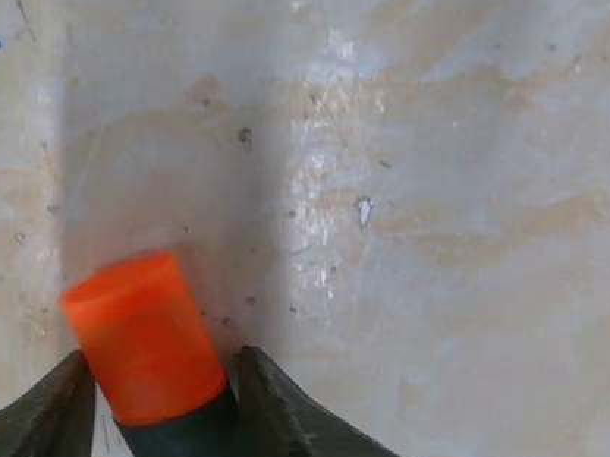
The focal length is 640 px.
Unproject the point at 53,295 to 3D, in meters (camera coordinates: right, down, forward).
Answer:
(-0.057, 0.015, 0.136)

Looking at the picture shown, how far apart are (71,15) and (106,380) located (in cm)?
7.4

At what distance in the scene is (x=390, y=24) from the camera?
130 millimetres

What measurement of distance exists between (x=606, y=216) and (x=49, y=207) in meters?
0.121

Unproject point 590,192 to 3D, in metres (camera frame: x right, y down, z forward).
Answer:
(0.060, -0.007, 0.150)

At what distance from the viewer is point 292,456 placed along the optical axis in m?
0.083

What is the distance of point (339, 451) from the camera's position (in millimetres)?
87

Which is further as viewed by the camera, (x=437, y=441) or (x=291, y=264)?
(x=437, y=441)

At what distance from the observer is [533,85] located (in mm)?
139

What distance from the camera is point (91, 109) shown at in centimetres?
12.4

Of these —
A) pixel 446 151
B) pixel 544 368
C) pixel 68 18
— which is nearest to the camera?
pixel 68 18

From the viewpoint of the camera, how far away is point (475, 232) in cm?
14.8

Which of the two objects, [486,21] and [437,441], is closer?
[486,21]

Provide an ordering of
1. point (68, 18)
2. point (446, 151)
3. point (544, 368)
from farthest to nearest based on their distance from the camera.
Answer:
point (544, 368) > point (446, 151) > point (68, 18)

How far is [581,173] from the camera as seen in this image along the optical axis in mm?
148

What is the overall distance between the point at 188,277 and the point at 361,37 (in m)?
0.061

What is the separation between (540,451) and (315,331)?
70mm

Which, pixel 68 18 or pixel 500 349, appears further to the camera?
pixel 500 349

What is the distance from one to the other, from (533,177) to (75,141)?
0.097 meters

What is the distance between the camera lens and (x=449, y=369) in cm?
15.9

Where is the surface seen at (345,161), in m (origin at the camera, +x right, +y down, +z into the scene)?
(0.008, -0.014, 0.138)

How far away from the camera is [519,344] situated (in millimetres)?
160

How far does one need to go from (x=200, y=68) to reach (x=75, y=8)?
26 millimetres
